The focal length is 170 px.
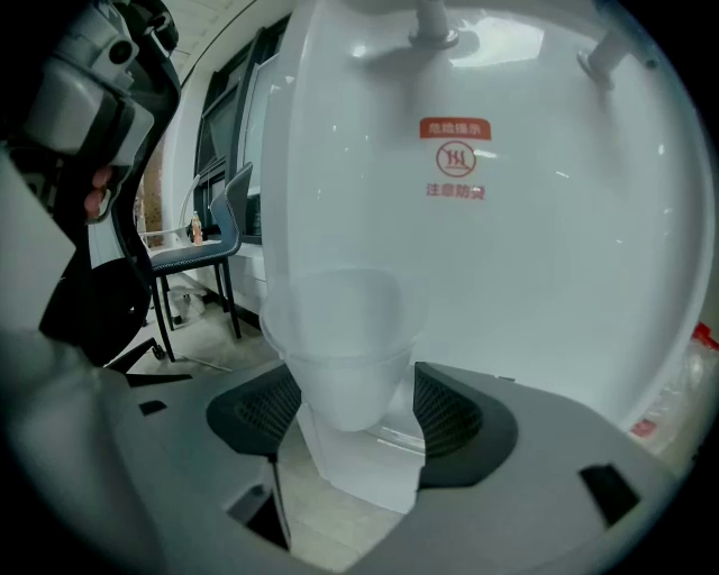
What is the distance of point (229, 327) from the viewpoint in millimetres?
820

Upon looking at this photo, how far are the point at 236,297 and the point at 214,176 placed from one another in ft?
4.650

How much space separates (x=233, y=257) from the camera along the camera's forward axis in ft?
2.459

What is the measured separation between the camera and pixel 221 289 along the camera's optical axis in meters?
0.895

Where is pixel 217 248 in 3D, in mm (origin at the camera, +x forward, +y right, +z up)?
(624, -621, 159)

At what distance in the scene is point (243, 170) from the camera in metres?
0.561

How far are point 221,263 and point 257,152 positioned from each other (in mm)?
959

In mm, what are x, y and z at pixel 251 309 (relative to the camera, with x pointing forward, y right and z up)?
(806, -557, -132)

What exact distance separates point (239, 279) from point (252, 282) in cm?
11.4

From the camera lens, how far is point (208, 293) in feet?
3.429

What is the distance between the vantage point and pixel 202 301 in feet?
3.342

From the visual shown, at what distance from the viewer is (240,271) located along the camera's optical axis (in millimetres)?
746

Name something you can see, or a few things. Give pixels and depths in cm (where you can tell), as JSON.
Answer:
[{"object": "red label", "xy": [455, 161]}, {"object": "clear cup", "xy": [343, 338]}, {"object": "chair", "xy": [215, 247], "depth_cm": 64.9}, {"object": "dispenser", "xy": [539, 226]}]

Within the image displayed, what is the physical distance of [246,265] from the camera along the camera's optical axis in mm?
713

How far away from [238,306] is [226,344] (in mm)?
235
